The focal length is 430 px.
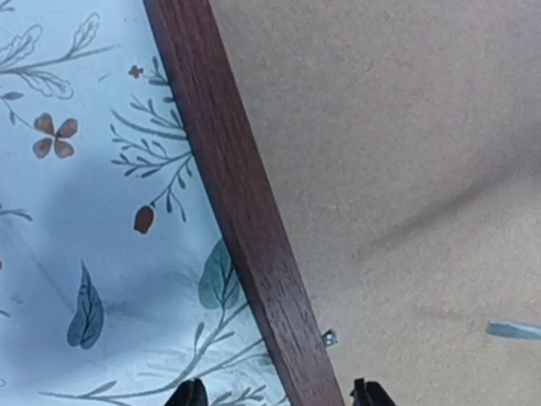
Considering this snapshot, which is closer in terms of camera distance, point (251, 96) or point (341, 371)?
point (251, 96)

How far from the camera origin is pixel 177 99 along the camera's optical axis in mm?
122

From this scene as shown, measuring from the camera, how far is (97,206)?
12.0cm

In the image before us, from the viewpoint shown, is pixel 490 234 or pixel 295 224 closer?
pixel 295 224

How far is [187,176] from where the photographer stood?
13.0cm

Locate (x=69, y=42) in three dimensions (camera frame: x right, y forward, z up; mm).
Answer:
(-59, 111, 46)

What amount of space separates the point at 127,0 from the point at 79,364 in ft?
0.370

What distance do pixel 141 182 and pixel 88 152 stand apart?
1.8 cm

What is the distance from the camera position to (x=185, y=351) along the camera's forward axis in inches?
5.29

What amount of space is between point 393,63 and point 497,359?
0.502 ft

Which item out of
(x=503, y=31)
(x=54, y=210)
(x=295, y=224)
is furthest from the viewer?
(x=503, y=31)

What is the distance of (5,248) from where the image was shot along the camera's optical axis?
0.110 metres

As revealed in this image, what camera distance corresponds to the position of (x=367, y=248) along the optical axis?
0.485 feet

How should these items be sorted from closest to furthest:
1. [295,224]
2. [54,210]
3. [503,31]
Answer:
1. [54,210]
2. [295,224]
3. [503,31]

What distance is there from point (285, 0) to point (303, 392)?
0.427ft

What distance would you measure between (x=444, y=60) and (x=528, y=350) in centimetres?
16.3

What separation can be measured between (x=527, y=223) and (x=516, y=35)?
0.092 meters

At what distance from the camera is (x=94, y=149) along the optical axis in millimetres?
118

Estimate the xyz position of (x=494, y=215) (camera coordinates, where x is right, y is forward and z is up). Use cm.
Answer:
(9.9, 17.5, -0.7)

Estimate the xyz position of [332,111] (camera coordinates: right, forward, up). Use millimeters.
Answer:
(20, 137, 30)

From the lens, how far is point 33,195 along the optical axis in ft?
0.367

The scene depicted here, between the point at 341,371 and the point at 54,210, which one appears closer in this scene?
the point at 54,210

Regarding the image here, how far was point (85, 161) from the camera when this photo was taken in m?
0.117
